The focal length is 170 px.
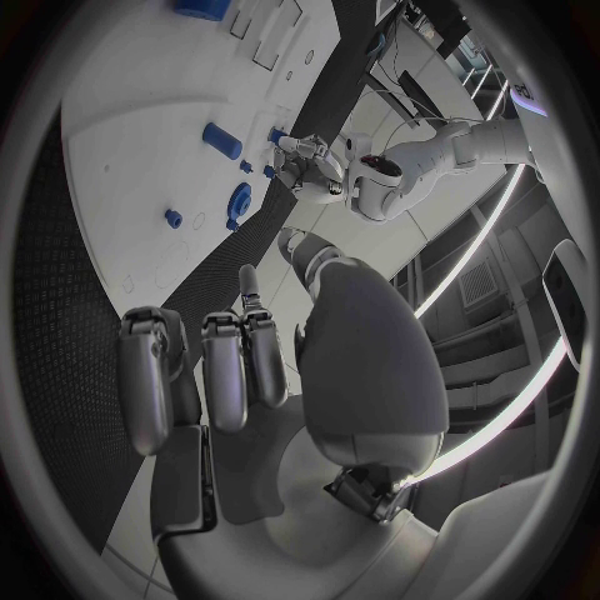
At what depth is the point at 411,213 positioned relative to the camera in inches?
47.56

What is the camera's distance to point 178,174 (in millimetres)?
123

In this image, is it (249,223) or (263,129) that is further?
(249,223)

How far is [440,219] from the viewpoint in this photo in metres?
1.140

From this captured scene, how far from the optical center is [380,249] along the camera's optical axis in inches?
59.60

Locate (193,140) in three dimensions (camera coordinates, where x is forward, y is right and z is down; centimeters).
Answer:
(11.4, -9.5, -11.9)

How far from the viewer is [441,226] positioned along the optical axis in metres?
1.161

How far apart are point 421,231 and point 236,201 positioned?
1677 millimetres

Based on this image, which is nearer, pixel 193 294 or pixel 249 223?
pixel 193 294

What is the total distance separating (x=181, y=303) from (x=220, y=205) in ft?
0.580

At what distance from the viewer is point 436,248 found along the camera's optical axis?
2318mm

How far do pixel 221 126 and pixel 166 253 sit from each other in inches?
5.44

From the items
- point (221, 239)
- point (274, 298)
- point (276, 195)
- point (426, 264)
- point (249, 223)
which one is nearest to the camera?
point (221, 239)

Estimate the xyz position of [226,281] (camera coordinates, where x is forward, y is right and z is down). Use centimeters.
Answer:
(57.1, -24.1, -5.0)

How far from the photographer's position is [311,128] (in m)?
0.452

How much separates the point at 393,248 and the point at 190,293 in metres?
1.688

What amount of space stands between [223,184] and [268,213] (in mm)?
415

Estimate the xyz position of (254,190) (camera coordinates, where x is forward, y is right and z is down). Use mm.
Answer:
(348, -92, -198)

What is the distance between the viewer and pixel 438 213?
112.6cm

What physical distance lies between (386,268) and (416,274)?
1.418m

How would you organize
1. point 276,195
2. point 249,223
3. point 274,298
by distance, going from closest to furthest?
point 249,223, point 276,195, point 274,298

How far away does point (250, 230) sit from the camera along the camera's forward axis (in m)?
0.526

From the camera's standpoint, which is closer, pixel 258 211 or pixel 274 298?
pixel 258 211
